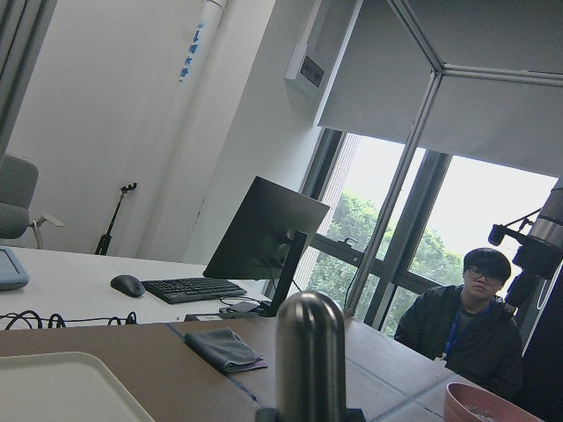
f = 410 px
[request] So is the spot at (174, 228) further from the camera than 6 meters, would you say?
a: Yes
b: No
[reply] b
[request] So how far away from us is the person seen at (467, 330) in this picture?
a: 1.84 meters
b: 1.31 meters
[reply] a
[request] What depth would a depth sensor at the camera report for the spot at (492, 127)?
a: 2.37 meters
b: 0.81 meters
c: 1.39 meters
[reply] a
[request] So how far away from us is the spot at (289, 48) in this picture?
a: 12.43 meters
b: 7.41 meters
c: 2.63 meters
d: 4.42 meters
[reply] c
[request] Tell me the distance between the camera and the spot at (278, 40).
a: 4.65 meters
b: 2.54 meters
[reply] b
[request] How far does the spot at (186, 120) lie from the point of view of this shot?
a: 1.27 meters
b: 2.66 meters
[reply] b
